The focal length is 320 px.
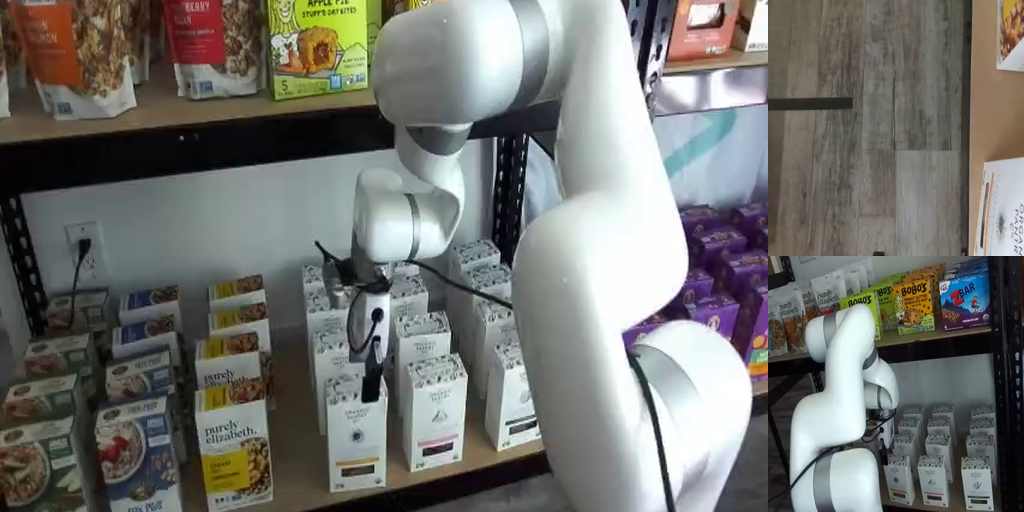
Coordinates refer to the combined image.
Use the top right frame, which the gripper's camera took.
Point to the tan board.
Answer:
(1002, 117)

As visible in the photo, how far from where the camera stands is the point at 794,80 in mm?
507

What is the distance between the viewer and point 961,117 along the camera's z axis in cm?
48.2

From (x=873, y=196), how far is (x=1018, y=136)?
0.220m

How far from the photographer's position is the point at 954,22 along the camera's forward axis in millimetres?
504

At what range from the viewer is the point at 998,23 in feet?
1.343

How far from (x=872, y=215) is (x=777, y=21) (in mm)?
338

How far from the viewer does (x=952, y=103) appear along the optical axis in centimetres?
48.6

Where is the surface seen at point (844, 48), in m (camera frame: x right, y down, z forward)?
(-0.080, -0.123, 0.509)

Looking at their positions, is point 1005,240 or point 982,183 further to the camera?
point 982,183

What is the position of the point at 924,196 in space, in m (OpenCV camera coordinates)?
(0.042, 0.100, 0.469)

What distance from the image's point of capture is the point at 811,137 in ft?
1.616

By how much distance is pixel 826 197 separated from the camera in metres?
0.478

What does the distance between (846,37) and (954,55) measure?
0.564 feet

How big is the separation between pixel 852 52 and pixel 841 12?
0.224 feet

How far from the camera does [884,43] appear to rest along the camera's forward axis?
0.506m

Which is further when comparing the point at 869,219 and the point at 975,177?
the point at 869,219

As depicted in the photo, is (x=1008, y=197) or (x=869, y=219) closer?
(x=1008, y=197)
